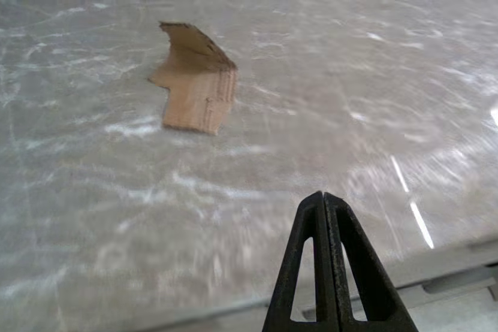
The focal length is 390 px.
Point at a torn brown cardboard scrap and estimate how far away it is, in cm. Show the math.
Position in the image: (197, 71)
Edges: (185, 129), (201, 31)
Size in the image = sqrt((201 - 185)**2 + (129 - 31)**2) = 99 px
Physical size ~ 8.0 cm
Depth = focal length * physical size / size in the image = 390 * 8.0 / 99 = 31.5 cm
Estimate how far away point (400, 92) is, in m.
0.353
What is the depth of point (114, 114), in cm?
29.4
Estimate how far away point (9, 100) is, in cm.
28.4
